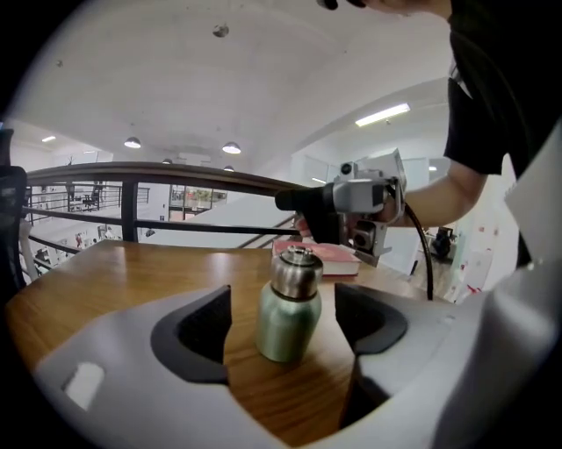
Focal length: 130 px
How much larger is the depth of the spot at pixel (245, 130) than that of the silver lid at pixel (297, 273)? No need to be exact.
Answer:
3764 mm.
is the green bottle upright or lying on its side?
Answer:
Upright
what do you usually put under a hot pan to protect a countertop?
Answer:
A trivet
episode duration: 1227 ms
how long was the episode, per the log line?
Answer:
1227 ms
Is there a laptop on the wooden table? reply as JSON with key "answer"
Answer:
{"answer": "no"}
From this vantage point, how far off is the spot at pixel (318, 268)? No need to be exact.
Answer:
116 mm.
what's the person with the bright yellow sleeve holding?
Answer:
The sleeve is black; they're holding a gripper-like device
